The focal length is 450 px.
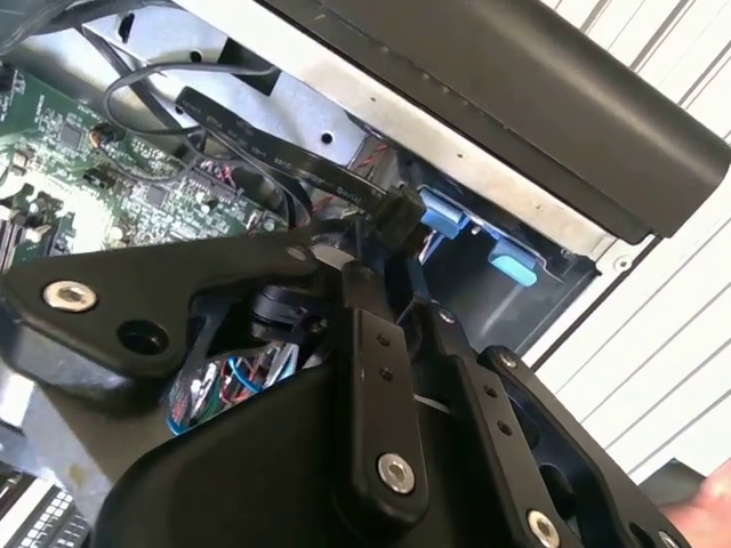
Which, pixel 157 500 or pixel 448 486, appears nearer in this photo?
pixel 157 500

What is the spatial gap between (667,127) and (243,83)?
151mm

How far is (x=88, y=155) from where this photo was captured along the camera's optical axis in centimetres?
28.1

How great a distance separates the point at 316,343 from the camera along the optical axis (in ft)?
0.368

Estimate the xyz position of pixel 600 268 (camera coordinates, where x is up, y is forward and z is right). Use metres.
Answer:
(0.001, 0.139, 0.073)

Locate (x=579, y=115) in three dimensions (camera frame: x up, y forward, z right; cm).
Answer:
(4.1, 11.9, 5.7)

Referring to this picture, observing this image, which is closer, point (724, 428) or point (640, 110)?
point (640, 110)

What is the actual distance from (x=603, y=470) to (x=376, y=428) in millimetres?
52

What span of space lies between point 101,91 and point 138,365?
276 millimetres

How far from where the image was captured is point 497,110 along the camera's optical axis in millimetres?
118

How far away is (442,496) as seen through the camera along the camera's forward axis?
73mm

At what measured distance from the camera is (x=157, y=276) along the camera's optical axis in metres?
0.081

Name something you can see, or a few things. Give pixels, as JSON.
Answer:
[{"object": "black wire plug", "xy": [396, 216]}]

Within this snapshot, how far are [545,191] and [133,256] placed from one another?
107 millimetres

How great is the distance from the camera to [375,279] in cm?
12.5

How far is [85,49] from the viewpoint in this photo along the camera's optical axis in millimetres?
265

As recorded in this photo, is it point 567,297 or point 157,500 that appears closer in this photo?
point 157,500

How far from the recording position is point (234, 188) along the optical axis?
0.929 ft
